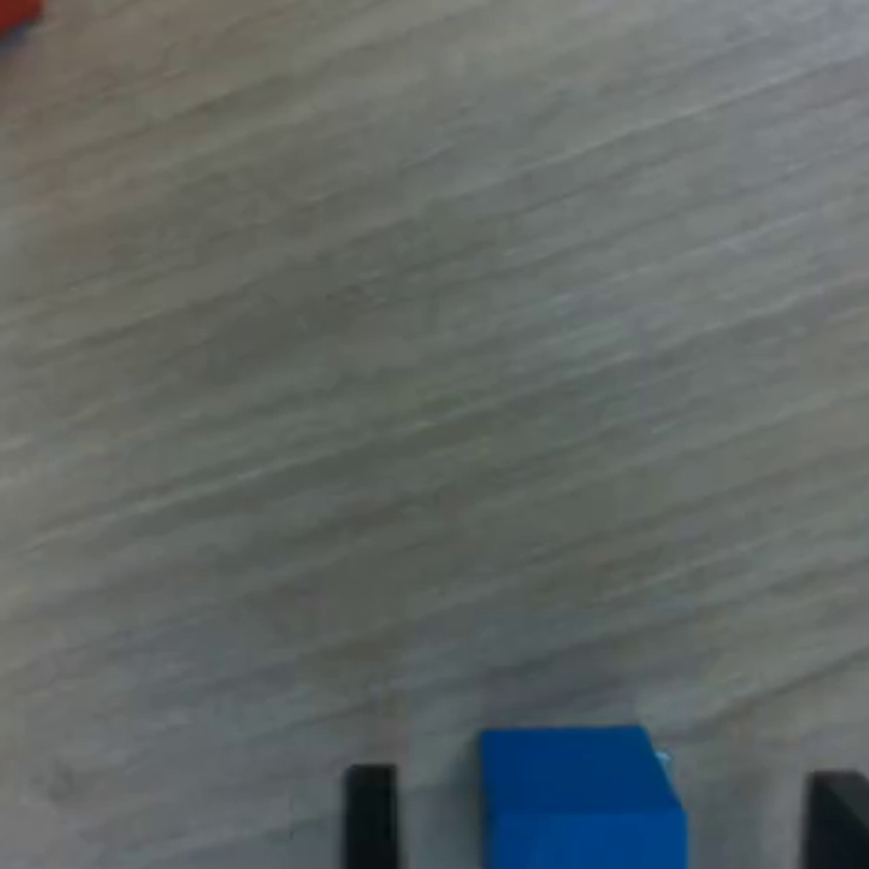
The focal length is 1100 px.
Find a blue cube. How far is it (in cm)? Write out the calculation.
Position in the image: (574, 797)
Edge pixels: (486, 797), (676, 797)
Apparent size = 676 - 486 = 190 px
True size ≈ 2.5 cm
Distance = focal length · true size / apparent size = 1100 · 2.5 / 190 = 14.5 cm
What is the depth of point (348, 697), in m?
0.172
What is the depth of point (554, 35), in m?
0.153
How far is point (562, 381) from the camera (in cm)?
16.2
